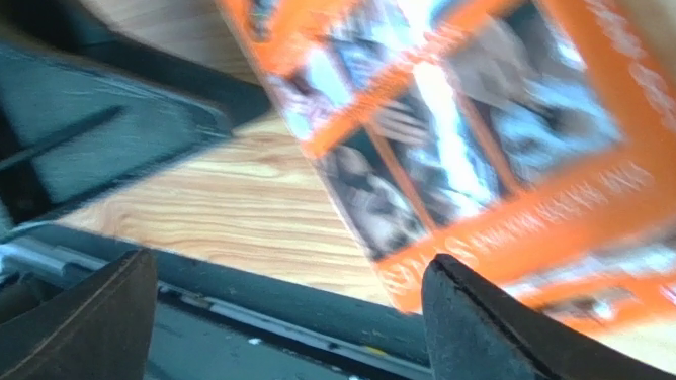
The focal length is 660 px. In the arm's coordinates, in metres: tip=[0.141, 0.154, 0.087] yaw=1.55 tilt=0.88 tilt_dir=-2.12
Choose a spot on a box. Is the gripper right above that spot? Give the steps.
Box: at (500, 132)
Spot straight below the gripper: (431, 183)
Gap right in the picture ≈ 0.019 m
Gap up in the picture ≈ 0.020 m
Picture right, in the arm's axes = (cos(yaw), sin(yaw)) = (cos(1.55), sin(1.55)) = (0.021, 1.000)
Picture up, in the arm's axes = (-sin(yaw), cos(yaw)) = (-1.000, 0.021)
Move = gap right · picture right + gap up · picture up = 0.019 · (0.021, 1.000) + 0.020 · (-1.000, 0.021) = (-0.020, 0.019) m
Goal = tip + move = (0.141, 0.154) + (-0.020, 0.019) = (0.121, 0.173) m
Length of the move = √((-0.020)² + 0.019²) = 0.028 m
Lined up (within 0.02 m)? 0.028 ≥ 0.02, so no
